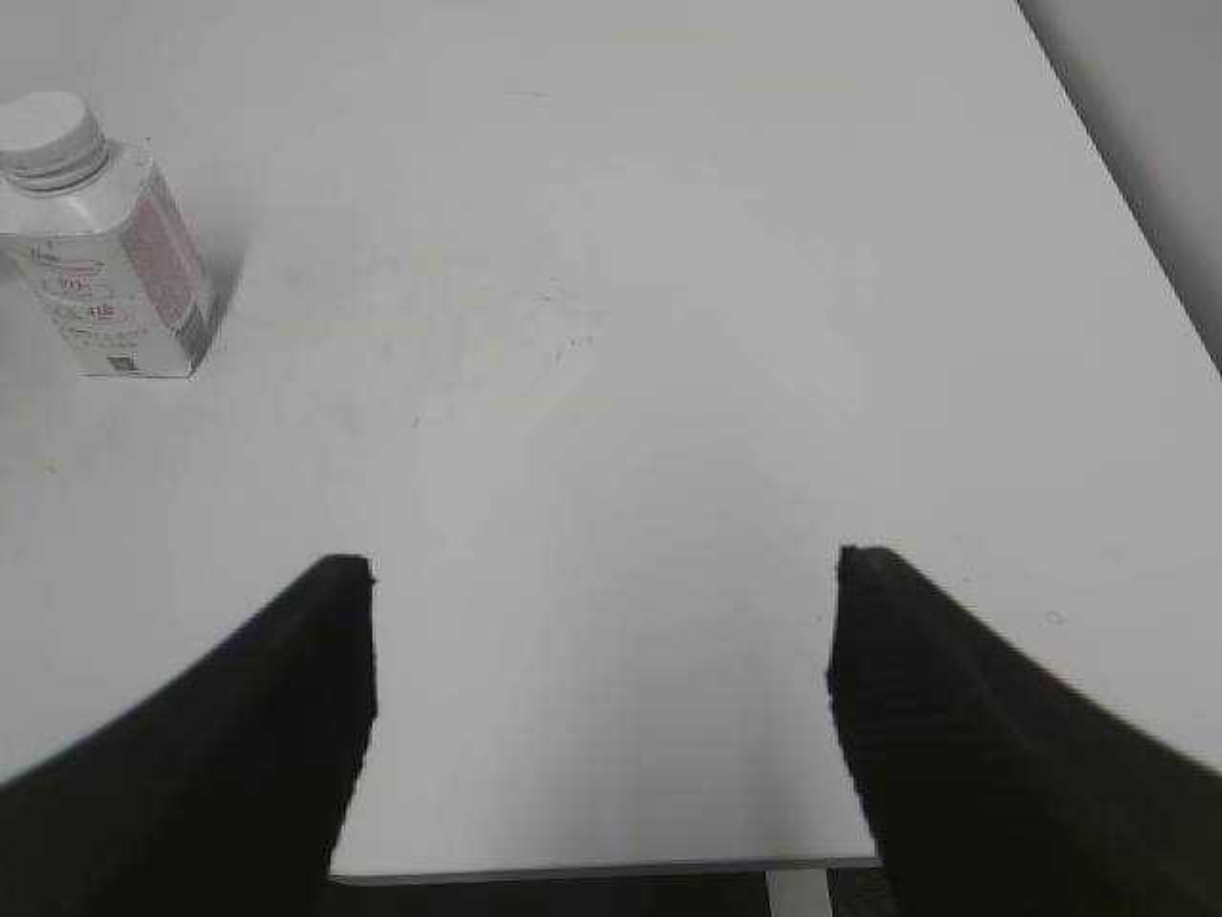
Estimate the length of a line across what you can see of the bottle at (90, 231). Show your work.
Real size ≈ 12.9 cm
Edge pixels: (26, 95), (159, 377)
Apparent size = √((159 − 26)² + (377 − 95)²) = 312 px
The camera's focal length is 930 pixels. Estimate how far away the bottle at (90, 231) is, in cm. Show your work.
Depth = focal length × real size / apparent size = 930 × 12.9 / 312 = 38.5 cm
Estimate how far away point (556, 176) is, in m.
0.532
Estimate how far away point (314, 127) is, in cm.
55.8
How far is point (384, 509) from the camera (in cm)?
40.0
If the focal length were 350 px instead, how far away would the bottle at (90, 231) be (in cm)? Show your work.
Depth = focal length × real size / apparent size = 350 × 12.9 / 312 = 14.5 cm
